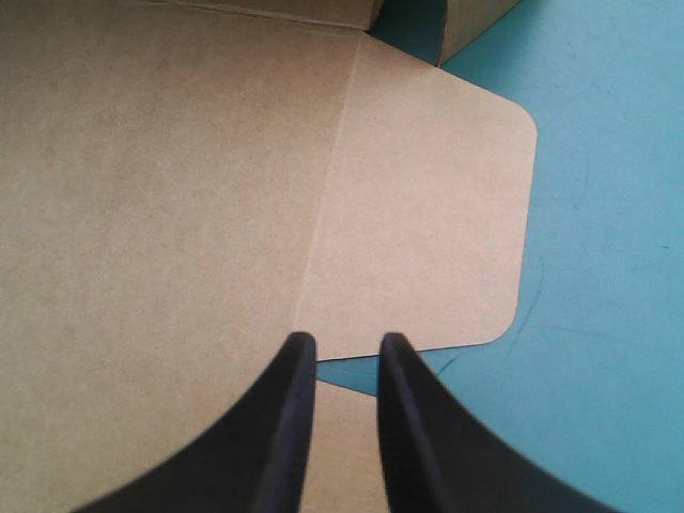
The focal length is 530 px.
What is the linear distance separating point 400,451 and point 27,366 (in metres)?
0.218

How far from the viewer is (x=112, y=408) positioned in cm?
23.7

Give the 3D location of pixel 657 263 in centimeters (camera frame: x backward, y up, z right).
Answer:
(-24.6, -1.5, 14.6)

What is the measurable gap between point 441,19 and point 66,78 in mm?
202

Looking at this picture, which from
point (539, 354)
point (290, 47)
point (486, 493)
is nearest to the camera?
point (486, 493)

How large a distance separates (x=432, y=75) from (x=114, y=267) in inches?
7.31

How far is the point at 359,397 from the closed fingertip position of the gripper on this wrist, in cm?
12.1

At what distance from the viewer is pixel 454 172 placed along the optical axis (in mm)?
261

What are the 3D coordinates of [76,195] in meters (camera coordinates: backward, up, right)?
(-0.265, 0.018, -0.131)

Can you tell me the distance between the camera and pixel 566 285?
9.65 inches

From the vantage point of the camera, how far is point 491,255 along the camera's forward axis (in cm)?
24.9

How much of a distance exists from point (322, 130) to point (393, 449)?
0.197 metres

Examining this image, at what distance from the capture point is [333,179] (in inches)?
10.33

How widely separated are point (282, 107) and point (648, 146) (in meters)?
0.183

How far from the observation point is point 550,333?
240 millimetres

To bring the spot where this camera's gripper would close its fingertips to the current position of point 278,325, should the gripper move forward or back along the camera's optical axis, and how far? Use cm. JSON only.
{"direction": "forward", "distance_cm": 12.2}

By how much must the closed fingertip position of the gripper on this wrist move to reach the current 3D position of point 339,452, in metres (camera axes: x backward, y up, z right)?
(-0.108, -0.064, -0.002)

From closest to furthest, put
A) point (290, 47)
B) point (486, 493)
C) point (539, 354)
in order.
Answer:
point (486, 493) < point (539, 354) < point (290, 47)

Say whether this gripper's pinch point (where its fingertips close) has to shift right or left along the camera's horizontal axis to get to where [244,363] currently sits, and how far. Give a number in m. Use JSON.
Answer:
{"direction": "left", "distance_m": 0.045}

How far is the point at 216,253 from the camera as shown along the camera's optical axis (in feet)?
0.833

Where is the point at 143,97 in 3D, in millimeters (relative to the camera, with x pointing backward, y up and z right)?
(-278, 70, -103)

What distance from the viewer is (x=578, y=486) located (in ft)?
0.732

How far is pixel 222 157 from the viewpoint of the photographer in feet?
0.878

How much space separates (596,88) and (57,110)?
0.278 metres

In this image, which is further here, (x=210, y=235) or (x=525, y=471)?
(x=210, y=235)

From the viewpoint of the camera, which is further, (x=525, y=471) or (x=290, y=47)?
(x=290, y=47)
